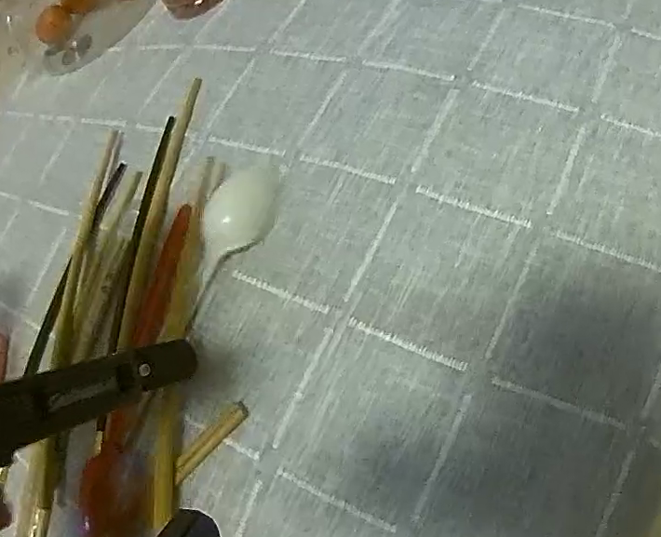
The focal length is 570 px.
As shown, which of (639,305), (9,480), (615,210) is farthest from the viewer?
(9,480)

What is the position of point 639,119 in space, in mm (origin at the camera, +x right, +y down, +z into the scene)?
(148, -79, 250)

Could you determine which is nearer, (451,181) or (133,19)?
(451,181)

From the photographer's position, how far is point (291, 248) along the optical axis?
0.283 metres

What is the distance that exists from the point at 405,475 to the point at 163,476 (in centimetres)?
11.3

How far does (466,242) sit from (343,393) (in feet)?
0.282

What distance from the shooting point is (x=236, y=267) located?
289 millimetres

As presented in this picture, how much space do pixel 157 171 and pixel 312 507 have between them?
0.217 metres

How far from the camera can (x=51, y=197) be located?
1.229 feet

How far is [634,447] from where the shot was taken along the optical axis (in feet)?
0.623

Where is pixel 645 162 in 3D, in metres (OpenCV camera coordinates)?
(0.145, -0.055, 0.239)

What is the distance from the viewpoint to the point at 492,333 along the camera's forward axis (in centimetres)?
23.0

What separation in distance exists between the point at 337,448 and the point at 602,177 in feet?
0.562

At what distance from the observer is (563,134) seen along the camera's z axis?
10.22 inches

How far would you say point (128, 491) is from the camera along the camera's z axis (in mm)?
254

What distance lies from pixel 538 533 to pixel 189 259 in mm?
217

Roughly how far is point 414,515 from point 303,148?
0.642 ft

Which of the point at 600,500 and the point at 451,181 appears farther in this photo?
the point at 451,181

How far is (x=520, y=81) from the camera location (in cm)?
28.2

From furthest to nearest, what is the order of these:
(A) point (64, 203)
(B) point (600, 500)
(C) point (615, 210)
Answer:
(A) point (64, 203)
(C) point (615, 210)
(B) point (600, 500)

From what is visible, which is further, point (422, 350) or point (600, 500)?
point (422, 350)

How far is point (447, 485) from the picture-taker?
0.687 feet

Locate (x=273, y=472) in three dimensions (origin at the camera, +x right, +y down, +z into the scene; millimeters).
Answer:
(-27, 86, 236)
